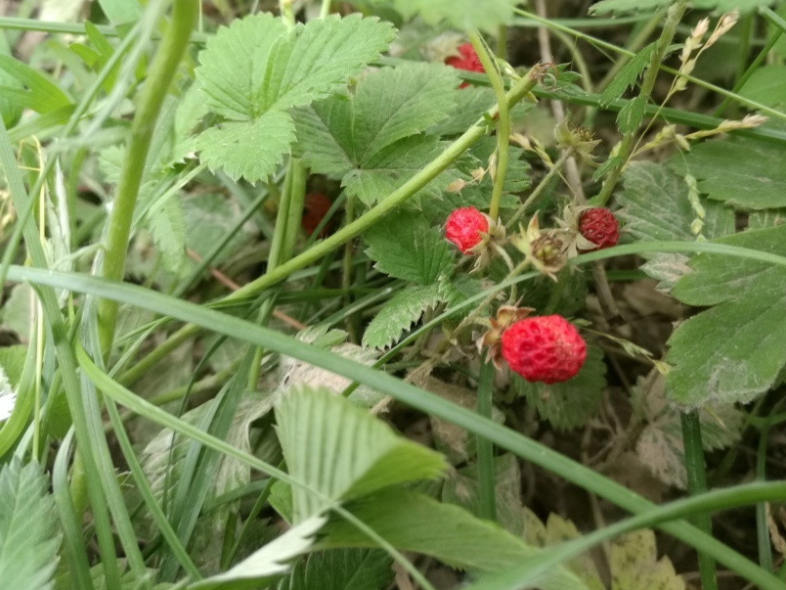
How wide is the red strawberry located at (544, 348), for grasping purposes? Use a full sentence.
Width-wise, the red strawberry located at (544, 348) comes in at 1.1 cm.
How distant is the red strawberry located at (544, 348) from the thin green stem located at (643, 96)? Use a full sentence.
The Euclidean distance from the thin green stem located at (643, 96) to the red strawberry located at (544, 348) measures 5.6 cm.
How far does the thin green stem located at (643, 96) lie from the point of view of this shot? Use a full sentence.
The distance from the camera to the thin green stem located at (643, 96) comes out to 17.1 cm.
